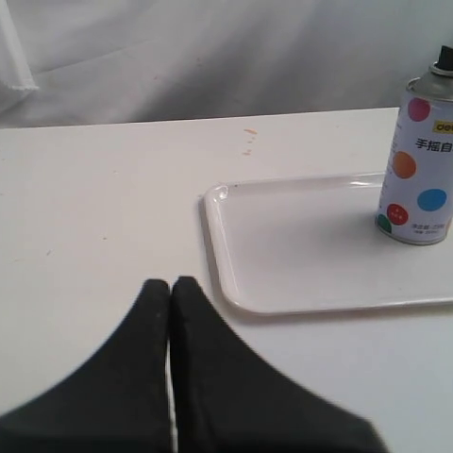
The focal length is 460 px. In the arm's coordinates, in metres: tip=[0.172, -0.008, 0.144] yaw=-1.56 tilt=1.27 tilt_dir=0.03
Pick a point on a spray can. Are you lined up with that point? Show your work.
Spray can: pixel (425, 160)
Spot straight below the gripper: below the picture
Offset right in the picture ≈ 0.203 m
Offset up in the picture ≈ 0.249 m
Picture right, in the arm's axes = (cos(yaw), sin(yaw)) = (cos(-1.56), sin(-1.56)) = (0.011, -1.000)
Picture up, in the arm's axes = (-sin(yaw), cos(yaw)) = (1.000, 0.011)
Move = offset right × picture right + offset up × picture up = 0.203 × (0.011, -1.000) + 0.249 × (1.000, 0.011) = (0.251, -0.200) m
New position = tip + move = (0.172, -0.008) + (0.251, -0.200) = (0.423, -0.208) m
Length of the move = √(0.251² + (-0.200)²) = 0.321 m
Lined up (within 0.02 m)? 0.321 ≥ 0.02, so no
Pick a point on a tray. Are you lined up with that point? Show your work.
Tray: pixel (291, 245)
Spot straight below the gripper: below the picture
Offset right in the picture ≈ 0.104 m
Offset up in the picture ≈ 0.242 m
Picture right, in the arm's axes = (cos(yaw), sin(yaw)) = (cos(-1.56), sin(-1.56)) = (0.011, -1.000)
Picture up, in the arm's axes = (-sin(yaw), cos(yaw)) = (1.000, 0.011)
Move = offset right × picture right + offset up × picture up = 0.104 × (0.011, -1.000) + 0.242 × (1.000, 0.011) = (0.243, -0.101) m
New position = tip + move = (0.172, -0.008) + (0.243, -0.101) = (0.415, -0.109) m
Length of the move = √(0.243² + (-0.101)²) = 0.263 m
Lined up (within 0.02 m)? 0.263 ≥ 0.02, so no
